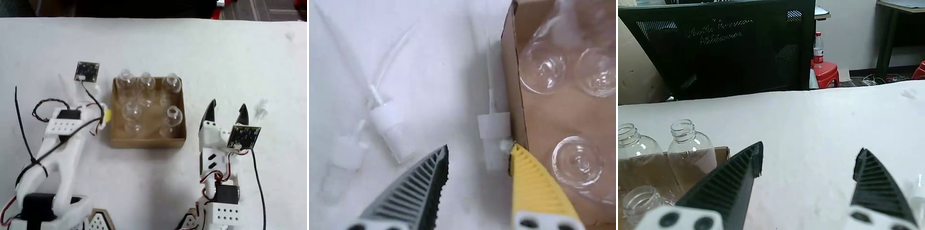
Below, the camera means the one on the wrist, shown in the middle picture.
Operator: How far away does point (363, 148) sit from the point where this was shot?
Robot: About 16.8 cm
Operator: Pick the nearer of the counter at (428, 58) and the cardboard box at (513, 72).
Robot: The cardboard box
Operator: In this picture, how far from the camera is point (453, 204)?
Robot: About 16.4 cm
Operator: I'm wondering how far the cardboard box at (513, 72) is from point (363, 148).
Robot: About 12.5 cm
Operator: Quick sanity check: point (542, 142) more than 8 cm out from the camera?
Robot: Yes
